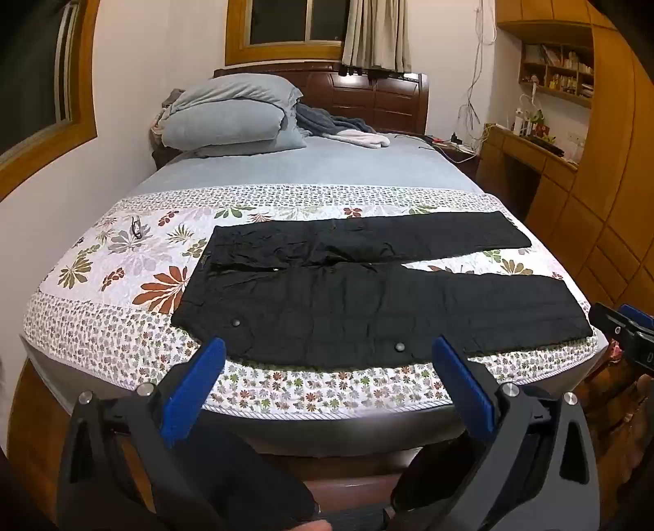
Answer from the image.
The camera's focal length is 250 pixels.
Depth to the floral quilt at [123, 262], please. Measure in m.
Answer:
roughly 0.492 m
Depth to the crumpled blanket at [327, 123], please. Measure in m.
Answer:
roughly 1.441 m
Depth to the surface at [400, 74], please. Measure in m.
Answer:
roughly 1.592 m
